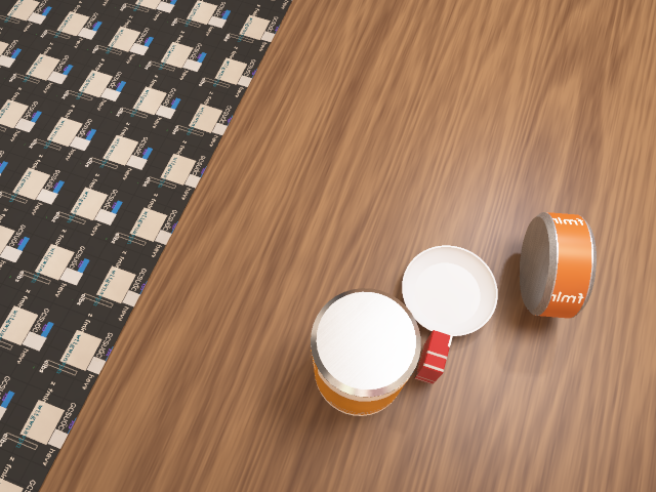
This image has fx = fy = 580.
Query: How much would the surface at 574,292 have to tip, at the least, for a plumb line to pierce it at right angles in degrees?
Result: 51
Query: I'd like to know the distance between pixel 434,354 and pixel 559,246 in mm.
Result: 124
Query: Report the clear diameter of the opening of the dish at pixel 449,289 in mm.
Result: 79
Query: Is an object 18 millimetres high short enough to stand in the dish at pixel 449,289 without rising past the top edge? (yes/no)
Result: no
